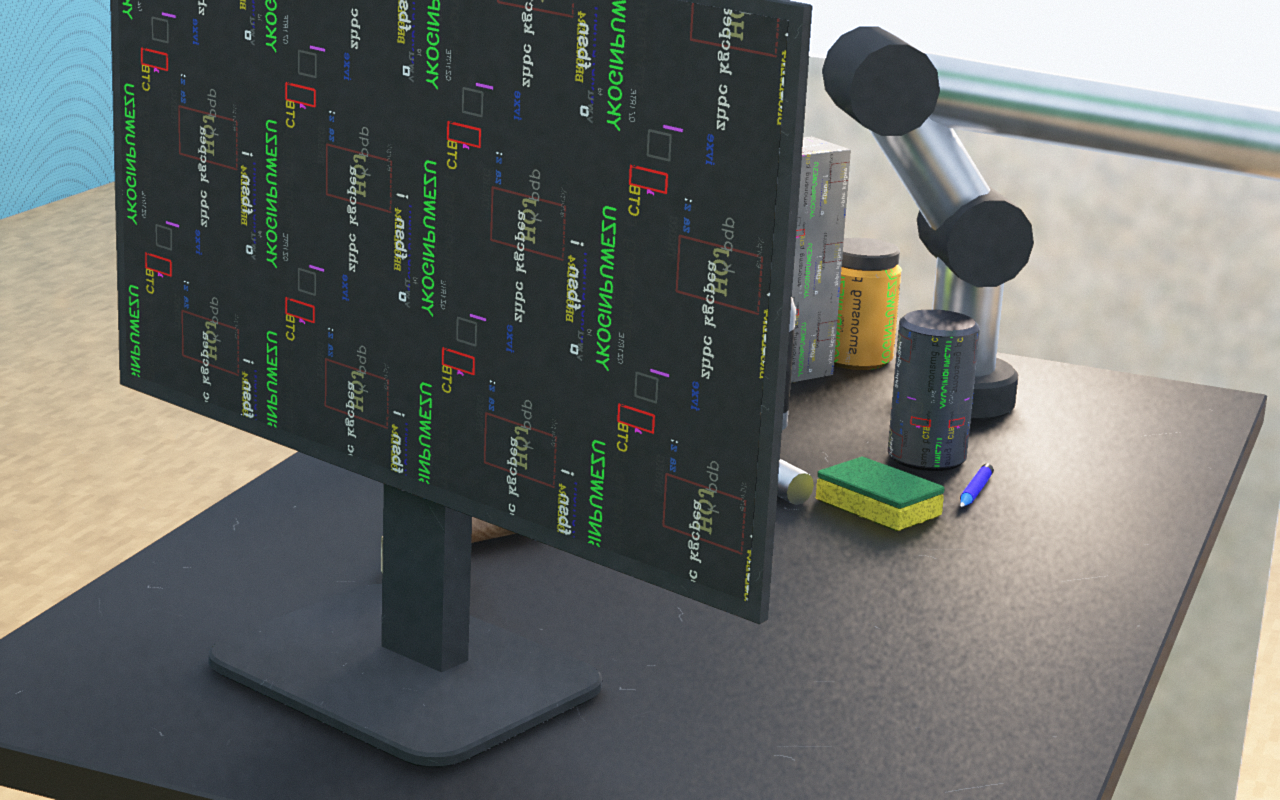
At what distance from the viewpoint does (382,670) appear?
1.501m

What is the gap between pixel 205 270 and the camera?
1.549 meters

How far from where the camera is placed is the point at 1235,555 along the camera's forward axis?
97.16 inches

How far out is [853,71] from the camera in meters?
1.933

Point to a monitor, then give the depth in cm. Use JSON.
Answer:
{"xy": [471, 306], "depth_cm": 139.6}

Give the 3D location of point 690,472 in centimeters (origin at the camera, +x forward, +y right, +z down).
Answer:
(131.4, 2.8, 4.1)

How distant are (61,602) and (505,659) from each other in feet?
1.046

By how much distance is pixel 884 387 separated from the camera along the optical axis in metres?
2.127

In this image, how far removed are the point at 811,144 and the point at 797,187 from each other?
2.869 ft

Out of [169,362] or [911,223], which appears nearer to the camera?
[169,362]

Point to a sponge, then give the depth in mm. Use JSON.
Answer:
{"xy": [880, 493], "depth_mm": 1803}

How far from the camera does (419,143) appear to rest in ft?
4.572

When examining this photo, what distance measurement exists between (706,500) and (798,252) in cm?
80.1

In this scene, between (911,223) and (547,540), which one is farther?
(911,223)

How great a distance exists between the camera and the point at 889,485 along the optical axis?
182.1 cm

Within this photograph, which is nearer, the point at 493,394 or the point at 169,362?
the point at 493,394

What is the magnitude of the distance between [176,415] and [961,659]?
3.292 metres

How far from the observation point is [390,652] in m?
1.527

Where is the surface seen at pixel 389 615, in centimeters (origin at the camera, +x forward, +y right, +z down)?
(152.3, -16.4, 14.1)
